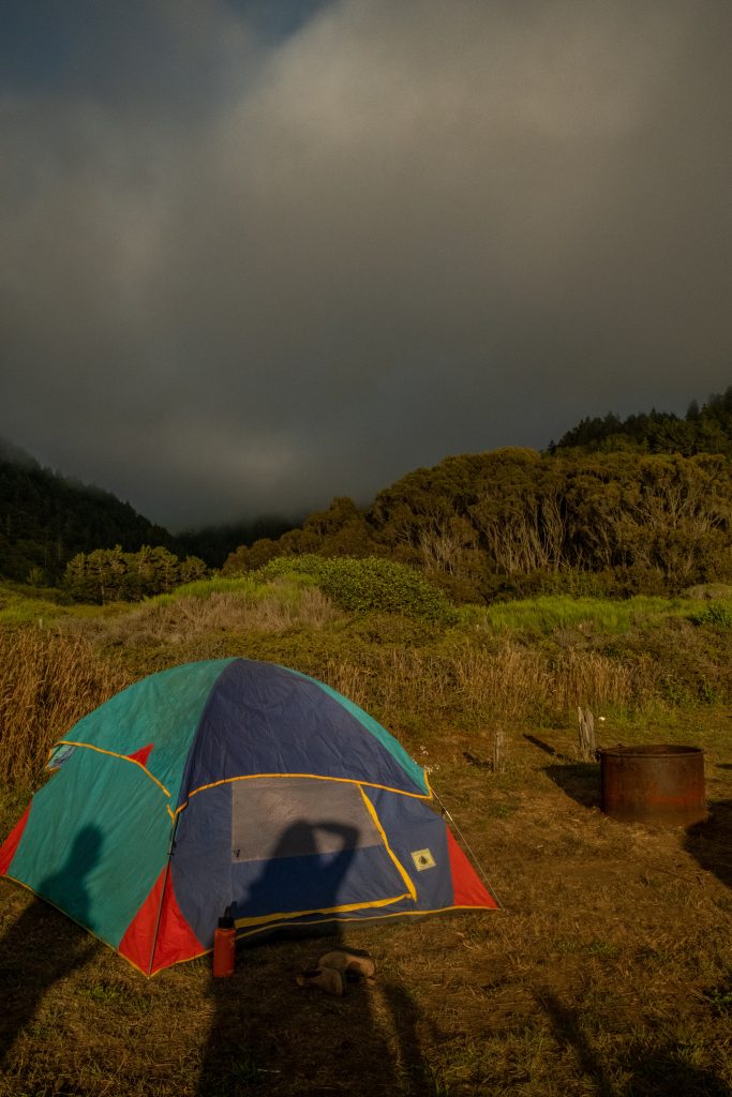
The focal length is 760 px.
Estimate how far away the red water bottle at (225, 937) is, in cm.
441.0
